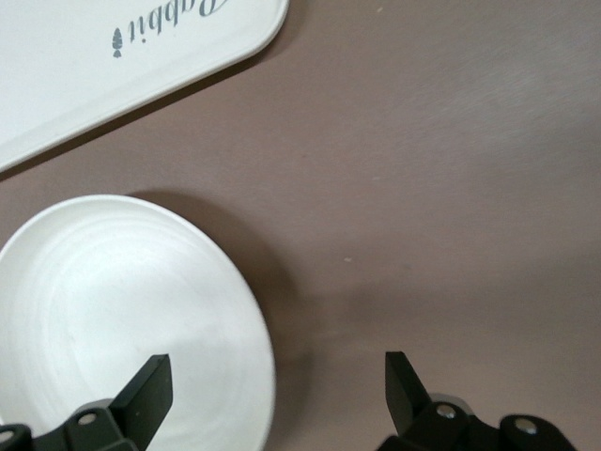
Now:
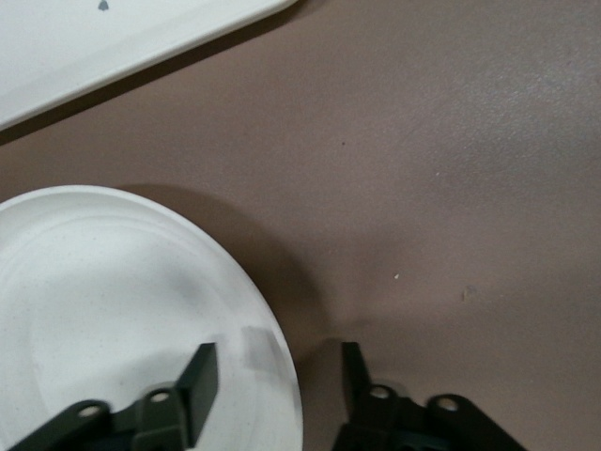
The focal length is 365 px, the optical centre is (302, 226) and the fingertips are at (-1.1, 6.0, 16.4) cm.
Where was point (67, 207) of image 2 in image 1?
[92, 211]
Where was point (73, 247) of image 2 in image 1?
[98, 243]
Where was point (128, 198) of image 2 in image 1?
[139, 203]
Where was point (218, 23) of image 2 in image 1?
[204, 66]
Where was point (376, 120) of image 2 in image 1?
[329, 137]
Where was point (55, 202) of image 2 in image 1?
[84, 208]
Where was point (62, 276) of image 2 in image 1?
[90, 266]
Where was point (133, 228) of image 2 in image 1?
[145, 227]
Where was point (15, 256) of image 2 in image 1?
[53, 250]
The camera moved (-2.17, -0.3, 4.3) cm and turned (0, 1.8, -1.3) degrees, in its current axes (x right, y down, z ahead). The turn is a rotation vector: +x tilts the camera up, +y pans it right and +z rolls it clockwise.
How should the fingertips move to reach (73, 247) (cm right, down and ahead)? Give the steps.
Match in image 1: (98, 243)
Lens distortion: small
With the camera's turn undone = (98, 243) rotated by (0, -1.8, 1.3) degrees = (82, 238)
Disparity in x = 82 − 73 = 9 px, too small to triangulate
Depth ≈ 16.7 cm
Right of the camera = (x − centre x) × depth ÷ focal length = (73 − 302) × 16.7 ÷ 365 = -10.5 cm
Down from the camera = (y − centre y) × depth ÷ focal length = (247 − 226) × 16.7 ÷ 365 = 1.0 cm
From the fingertips = (right, down, depth) − fingertips = (-10.5, 1.0, 16.7) − (-1.1, 6.0, 16.4) = (-9.4, -5.0, 0.3) cm
Would closing now pinch that exact spot? no
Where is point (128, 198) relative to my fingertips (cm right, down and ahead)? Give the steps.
Match in image 1: (139, 203)
Lens distortion: small
With the camera's turn undone = (139, 203) rotated by (0, -1.8, 1.3) degrees = (126, 199)
Disparity in x = 126 − 128 = -2 px, too small to triangulate
Depth ≈ 14.9 cm
Right of the camera = (x − centre x) × depth ÷ focal length = (128 − 302) × 14.9 ÷ 365 = -7.1 cm
Down from the camera = (y − centre y) × depth ÷ focal length = (198 − 226) × 14.9 ÷ 365 = -1.1 cm
From the fingertips = (right, down, depth) − fingertips = (-7.1, -1.1, 14.9) − (-1.1, 6.0, 16.4) = (-6.0, -7.1, -1.5) cm
Would closing now pinch that exact spot? no
